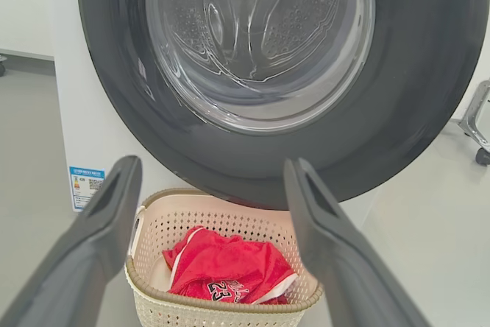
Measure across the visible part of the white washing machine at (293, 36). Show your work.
Real size ≈ 47.8 cm
Endpoints: (54, 36), (483, 36)
Size in pixels = 483 − 54 = 429 px
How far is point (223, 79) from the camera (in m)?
0.51
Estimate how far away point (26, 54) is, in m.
1.16
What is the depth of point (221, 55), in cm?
51.0
